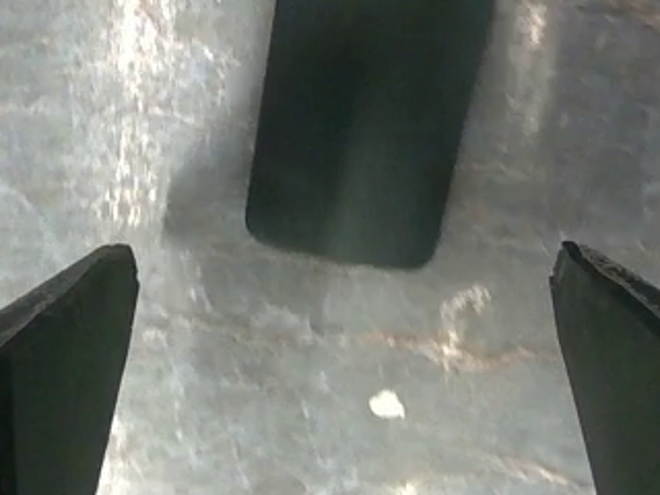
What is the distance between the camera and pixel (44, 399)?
~4.3 inches.
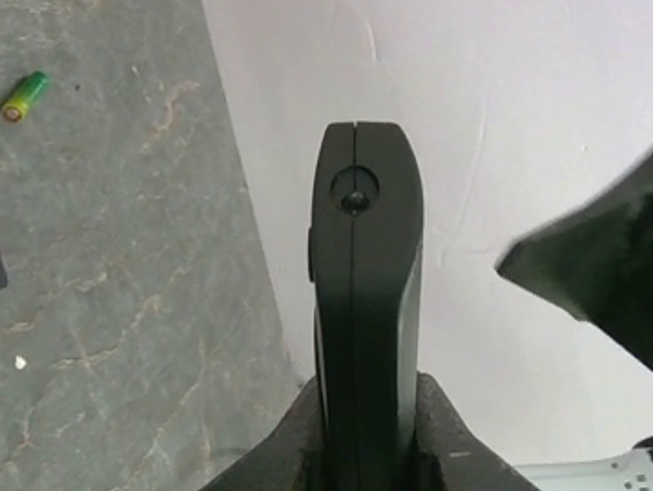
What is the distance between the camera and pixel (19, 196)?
~14.6 inches.
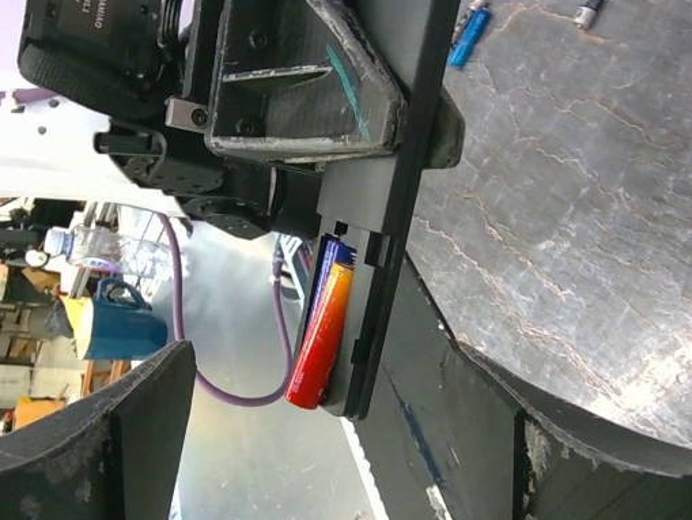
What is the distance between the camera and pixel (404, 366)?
~15.2 inches.
